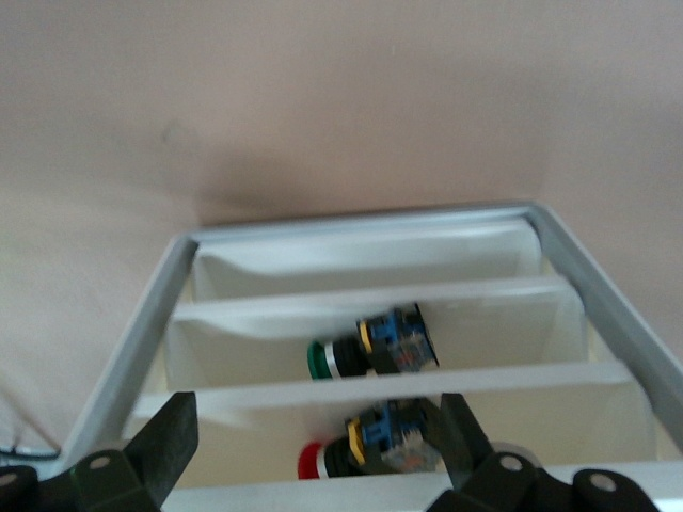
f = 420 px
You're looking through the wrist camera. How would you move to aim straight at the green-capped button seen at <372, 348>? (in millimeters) Adjust 27 millimeters right and 1 millimeter up.
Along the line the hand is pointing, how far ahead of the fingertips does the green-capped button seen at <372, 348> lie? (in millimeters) That'd be 87 millimeters.
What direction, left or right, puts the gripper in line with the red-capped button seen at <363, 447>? Right, judging by the image.
